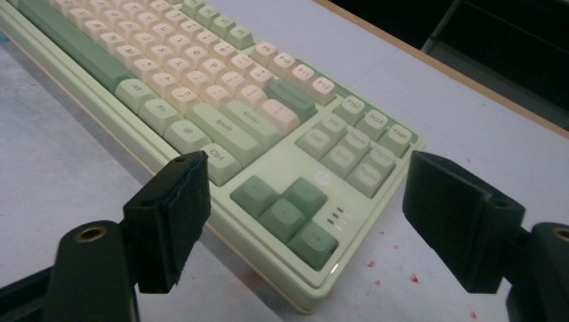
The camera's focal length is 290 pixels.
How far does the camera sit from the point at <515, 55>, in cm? 130.1 cm
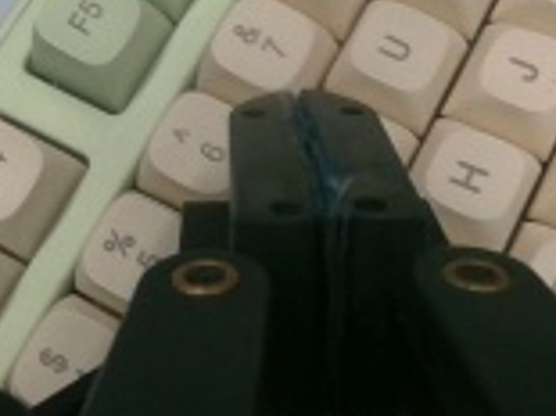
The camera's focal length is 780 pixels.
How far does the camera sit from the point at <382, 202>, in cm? 8.5 cm
